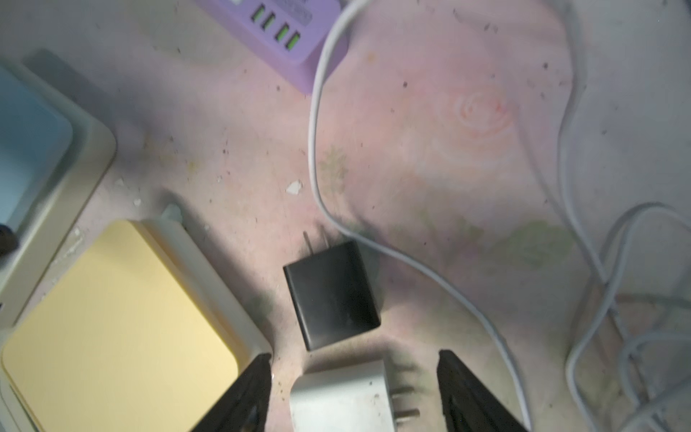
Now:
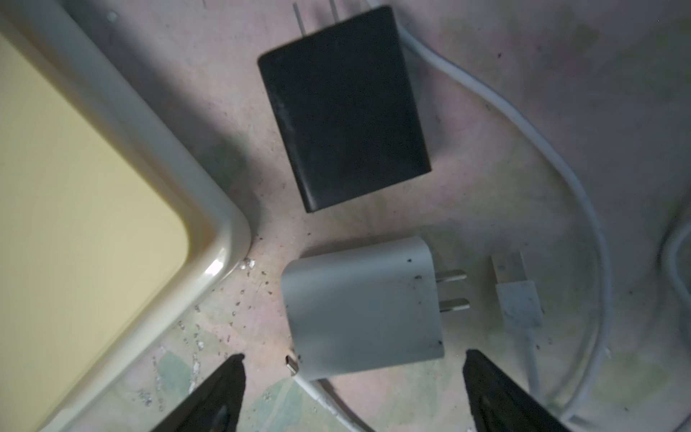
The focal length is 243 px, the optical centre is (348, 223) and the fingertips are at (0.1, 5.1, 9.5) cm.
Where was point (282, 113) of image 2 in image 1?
[295, 295]
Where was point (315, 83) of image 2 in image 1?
[313, 279]
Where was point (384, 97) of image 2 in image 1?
[350, 286]
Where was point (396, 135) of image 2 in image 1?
[357, 306]
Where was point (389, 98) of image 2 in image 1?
[353, 286]
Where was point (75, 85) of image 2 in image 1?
[184, 274]
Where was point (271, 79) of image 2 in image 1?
[290, 278]
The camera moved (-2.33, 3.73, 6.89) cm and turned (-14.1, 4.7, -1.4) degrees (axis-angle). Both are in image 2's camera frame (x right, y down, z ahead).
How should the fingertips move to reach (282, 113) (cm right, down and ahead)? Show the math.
Match in image 1: (295, 295)
Lens distortion: small, but non-square pixels can throw off triangulation
Estimated depth ≈ 8.3 cm
Right of the camera ≈ -2.2 cm
Down from the camera ≈ -3.5 cm
Offset = (right, down, depth) - fingertips = (-2.2, -3.5, 8.3) - (0.1, 5.1, 9.5) = (-2.3, -8.6, -1.2) cm
Would closing now pinch that exact spot? no
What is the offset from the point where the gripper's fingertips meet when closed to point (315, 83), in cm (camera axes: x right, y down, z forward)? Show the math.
Match in image 1: (313, 279)
Lens distortion: small, but non-square pixels can throw off triangulation
Estimated depth ≈ 8.1 cm
Right of the camera ≈ -1.1 cm
Down from the camera ≈ -4.4 cm
Offset = (right, down, depth) - fingertips = (-1.1, -4.4, 8.1) - (0.1, 5.1, 9.5) = (-1.2, -9.5, -1.4) cm
Would closing now pinch that exact spot? no
